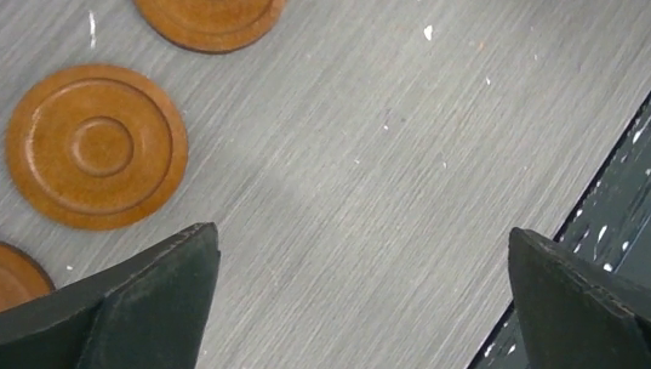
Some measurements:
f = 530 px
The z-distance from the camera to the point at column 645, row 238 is 444 mm.
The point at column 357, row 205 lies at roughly 399 mm from the camera.
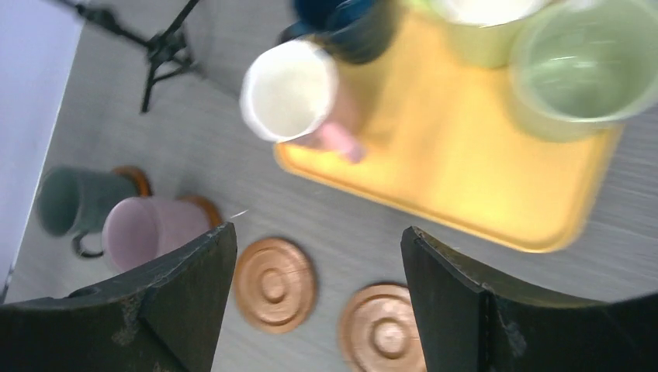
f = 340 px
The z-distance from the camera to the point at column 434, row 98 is 339 mm.
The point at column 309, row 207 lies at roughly 387 mm from the camera.
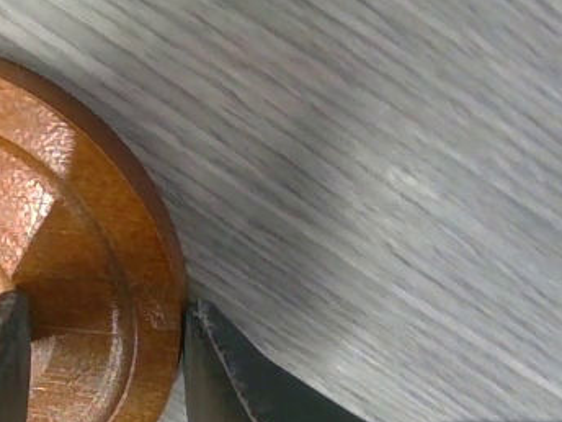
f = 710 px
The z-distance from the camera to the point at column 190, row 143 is 135 mm.
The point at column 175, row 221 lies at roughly 141 mm from the camera.
